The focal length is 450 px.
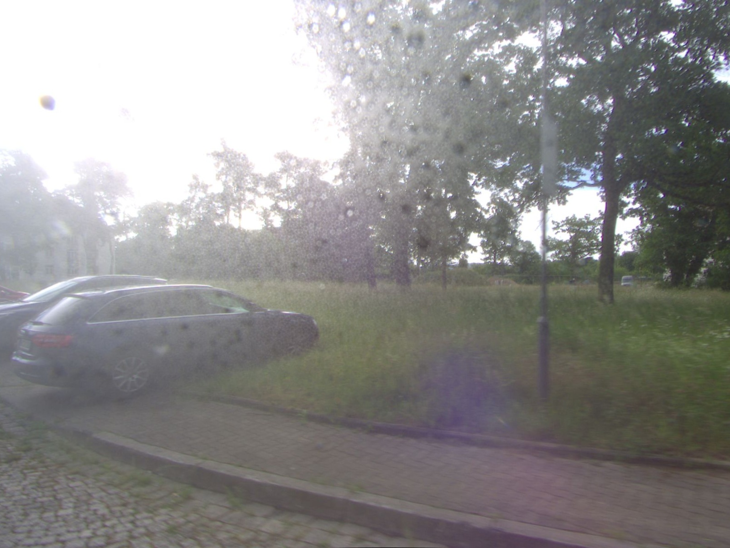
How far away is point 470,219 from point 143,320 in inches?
1068

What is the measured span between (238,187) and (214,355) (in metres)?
62.1

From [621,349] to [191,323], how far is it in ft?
19.0

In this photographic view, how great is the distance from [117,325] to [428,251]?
2652 centimetres

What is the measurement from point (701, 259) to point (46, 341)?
49.3 meters

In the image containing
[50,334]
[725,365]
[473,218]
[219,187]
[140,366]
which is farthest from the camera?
[219,187]

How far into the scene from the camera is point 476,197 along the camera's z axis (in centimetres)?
2984

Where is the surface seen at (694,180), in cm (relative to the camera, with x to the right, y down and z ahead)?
(1450, -397, 1909)

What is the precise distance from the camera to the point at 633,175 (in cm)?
2201

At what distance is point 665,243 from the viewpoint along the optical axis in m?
36.8

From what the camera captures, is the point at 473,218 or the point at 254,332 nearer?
the point at 254,332

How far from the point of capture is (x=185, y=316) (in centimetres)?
676

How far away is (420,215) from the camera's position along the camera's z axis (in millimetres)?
35534

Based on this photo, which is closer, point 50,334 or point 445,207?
point 50,334

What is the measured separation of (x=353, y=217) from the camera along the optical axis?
1111 inches

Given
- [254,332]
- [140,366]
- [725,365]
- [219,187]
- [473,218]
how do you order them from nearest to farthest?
1. [725,365]
2. [140,366]
3. [254,332]
4. [473,218]
5. [219,187]

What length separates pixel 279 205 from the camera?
6686 cm

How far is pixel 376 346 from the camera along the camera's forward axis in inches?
255

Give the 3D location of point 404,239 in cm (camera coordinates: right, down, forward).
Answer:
(287, -243, 3263)

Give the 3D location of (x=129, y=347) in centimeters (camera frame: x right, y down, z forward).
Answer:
(-324, 97, 633)

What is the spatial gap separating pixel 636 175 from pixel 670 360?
16058 mm

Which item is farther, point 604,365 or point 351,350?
point 351,350

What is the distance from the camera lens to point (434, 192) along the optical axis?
30571 millimetres
